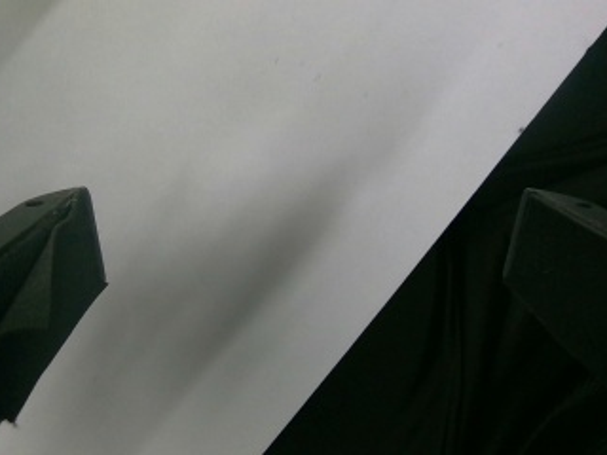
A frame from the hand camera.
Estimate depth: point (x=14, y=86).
Point (x=14, y=86) has a depth from the camera of 10.0 cm.
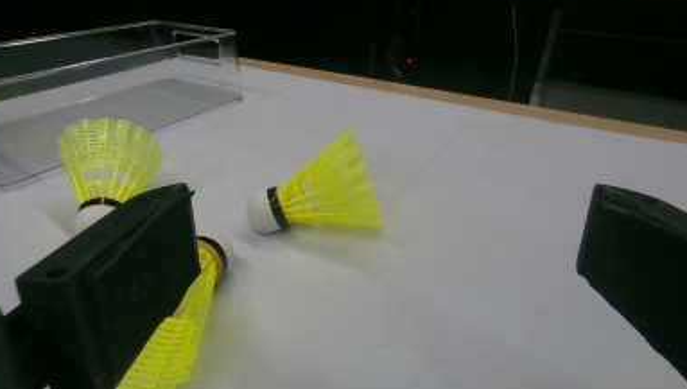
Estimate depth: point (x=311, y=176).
Point (x=311, y=176) has a depth from the camera of 23.6 cm.
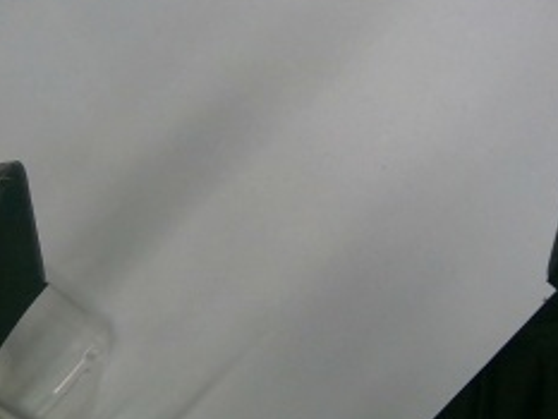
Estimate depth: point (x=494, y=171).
Point (x=494, y=171) has a depth from the camera of 21.4 cm.
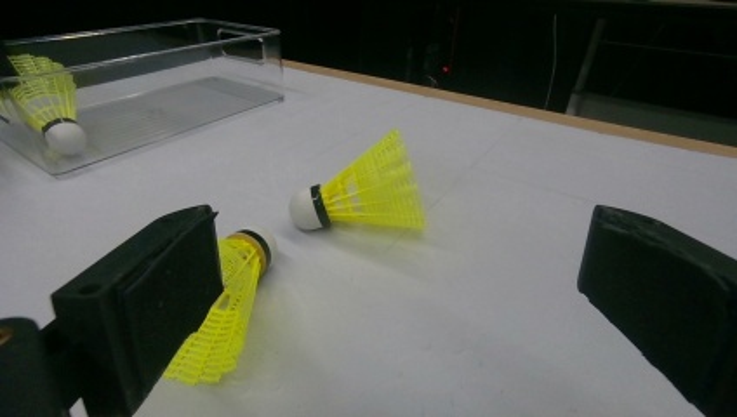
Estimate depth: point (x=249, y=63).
Point (x=249, y=63) has a depth from the camera of 40.1 cm.
